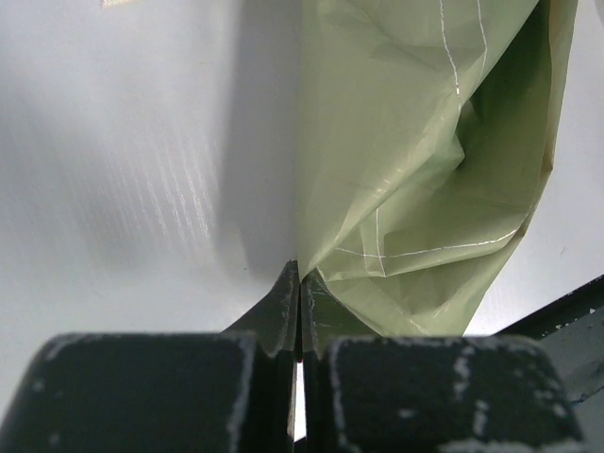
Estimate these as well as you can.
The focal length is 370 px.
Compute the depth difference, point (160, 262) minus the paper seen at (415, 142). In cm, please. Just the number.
3
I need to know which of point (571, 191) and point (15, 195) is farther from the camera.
point (571, 191)
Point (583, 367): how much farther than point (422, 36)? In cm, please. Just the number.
13
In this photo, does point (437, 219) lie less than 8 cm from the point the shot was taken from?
no
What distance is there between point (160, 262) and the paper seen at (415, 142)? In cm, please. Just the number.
11
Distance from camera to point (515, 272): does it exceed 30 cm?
no
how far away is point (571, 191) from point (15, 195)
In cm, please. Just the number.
29
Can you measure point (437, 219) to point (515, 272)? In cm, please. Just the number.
10
